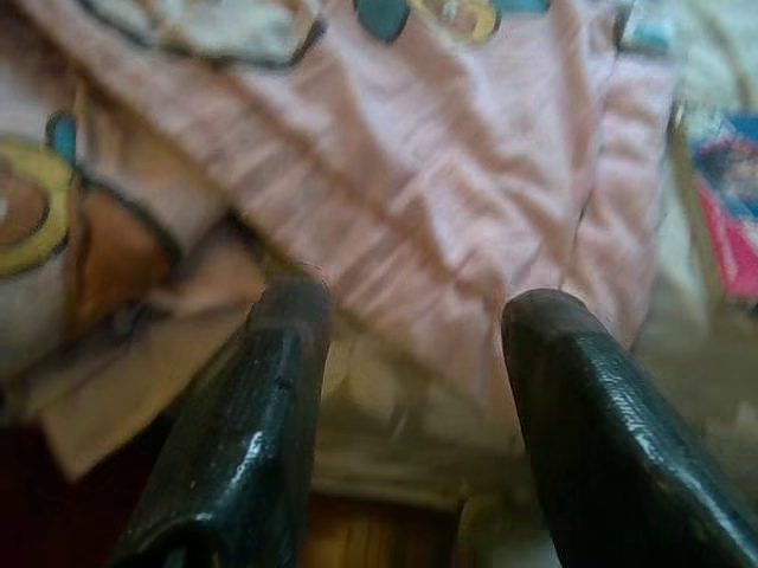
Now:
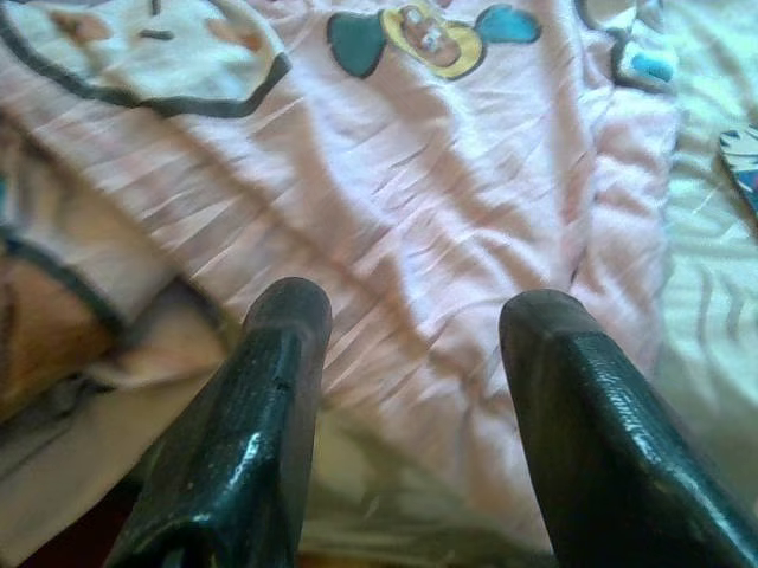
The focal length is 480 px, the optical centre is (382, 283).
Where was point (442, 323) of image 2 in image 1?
[466, 255]
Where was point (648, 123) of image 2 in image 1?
[649, 85]
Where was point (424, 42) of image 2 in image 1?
[444, 10]
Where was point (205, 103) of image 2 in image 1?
[252, 57]
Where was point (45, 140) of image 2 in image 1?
[113, 85]
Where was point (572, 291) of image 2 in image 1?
[580, 230]
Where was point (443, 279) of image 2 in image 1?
[466, 218]
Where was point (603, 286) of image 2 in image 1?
[608, 223]
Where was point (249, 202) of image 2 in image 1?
[292, 147]
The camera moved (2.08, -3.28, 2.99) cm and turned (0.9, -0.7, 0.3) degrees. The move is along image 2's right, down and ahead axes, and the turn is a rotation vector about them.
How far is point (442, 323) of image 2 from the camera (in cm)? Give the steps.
In image 1: (466, 255)
Lens distortion: small
Without the rotation = (466, 255) rotated by (-0.9, 0.7, -0.3) degrees = (472, 262)
Disparity in y = 262 − 323 = -61 px
Pixels from centre = 262 − 283 = -21 px
Depth = (focal length × move down − pixels from centre × move ahead) / disparity = (480 × (-3.28) − (-21) × 2.99) / (-61) = (-1574.4 − (-62.79)) / (-61) = -1511.61 / (-61) = 24.8 cm
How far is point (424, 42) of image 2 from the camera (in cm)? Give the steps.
In image 1: (444, 10)
Lens distortion: small
Without the rotation = (444, 10) rotated by (-0.9, 0.7, -0.3) degrees = (448, 19)
Disparity in x = 448 − 424 = 24 px
Pixels from centre = 448 − 382 = 66 px
Depth = (focal length × move right − pixels from centre × move ahead) / disparity = (480 × 2.08 − 66 × 2.99) / 24 = (998.4 − 197.34) / 24 = 801.06 / 24 = 33.4 cm
